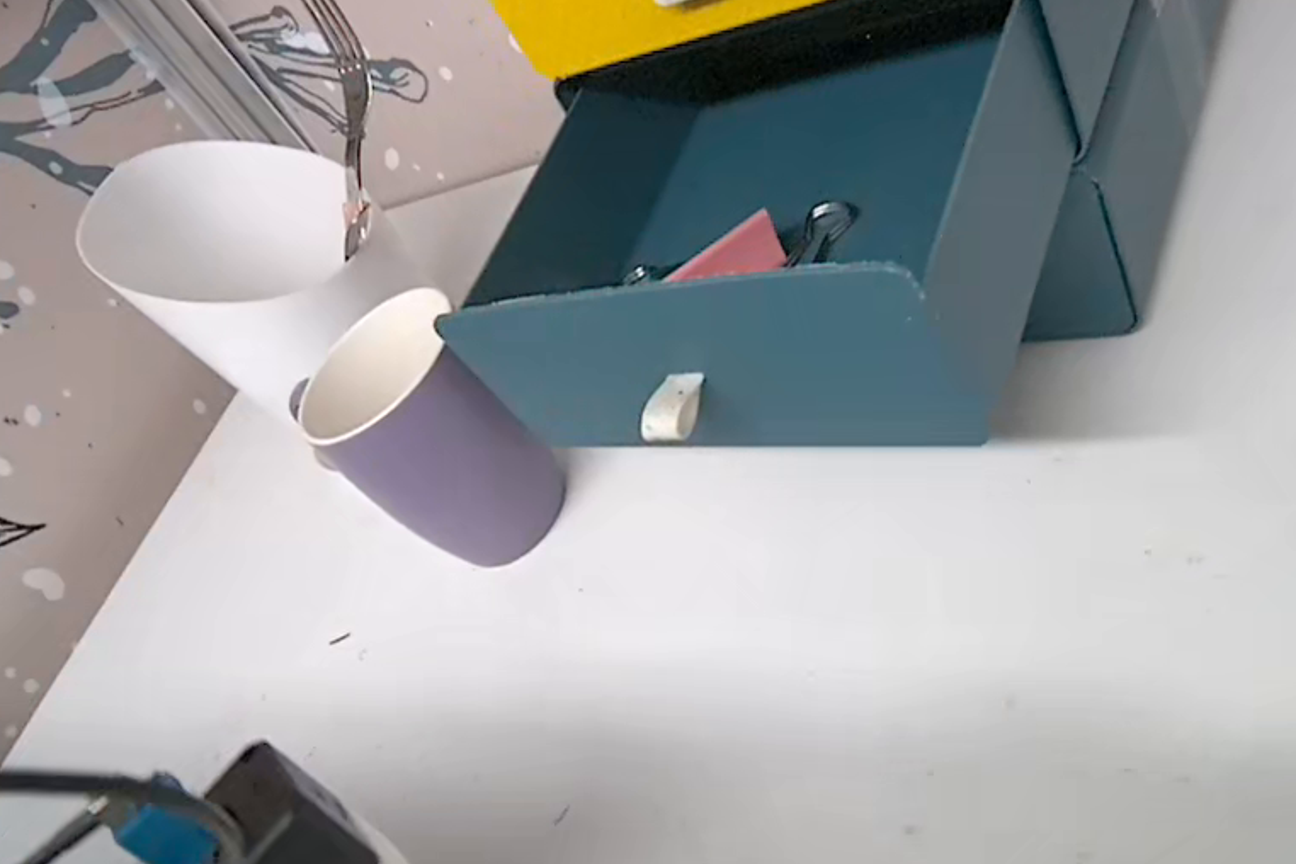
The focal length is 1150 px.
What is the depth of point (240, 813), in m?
0.231
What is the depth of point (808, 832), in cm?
37.2
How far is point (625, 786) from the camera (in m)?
0.421
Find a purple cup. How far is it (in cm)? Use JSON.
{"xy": [410, 427], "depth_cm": 46.2}
